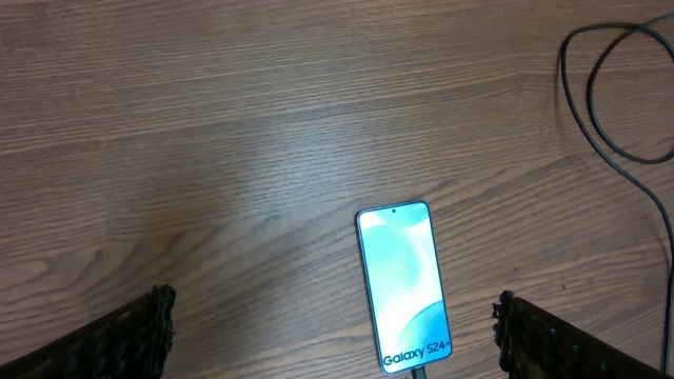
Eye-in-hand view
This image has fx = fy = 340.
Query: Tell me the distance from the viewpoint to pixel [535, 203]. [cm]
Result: 37.3
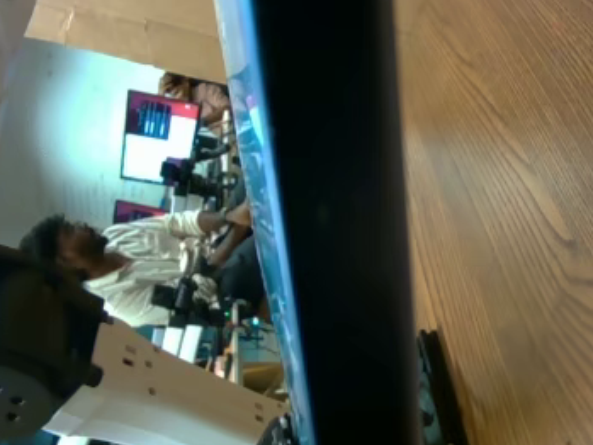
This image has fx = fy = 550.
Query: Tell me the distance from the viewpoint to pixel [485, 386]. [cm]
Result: 47.5
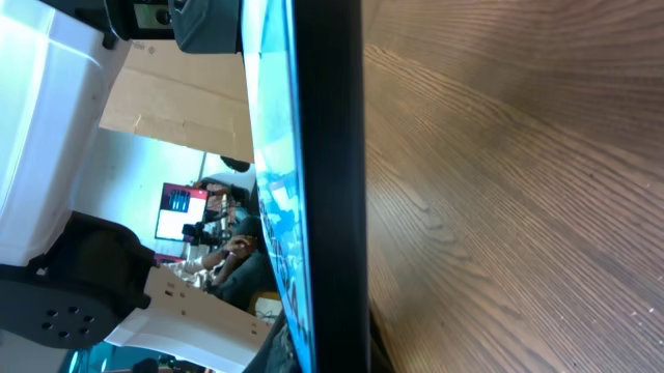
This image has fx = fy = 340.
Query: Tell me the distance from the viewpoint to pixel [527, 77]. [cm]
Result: 35.0
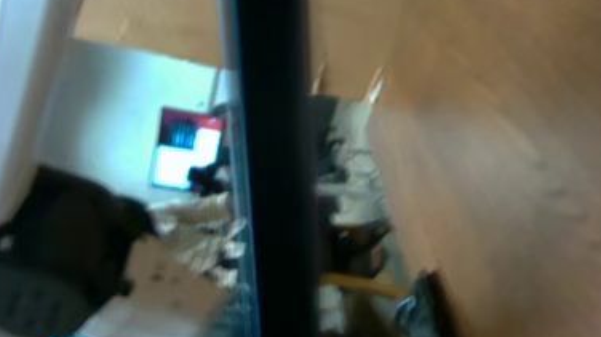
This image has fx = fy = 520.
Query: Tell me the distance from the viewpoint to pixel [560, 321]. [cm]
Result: 39.9
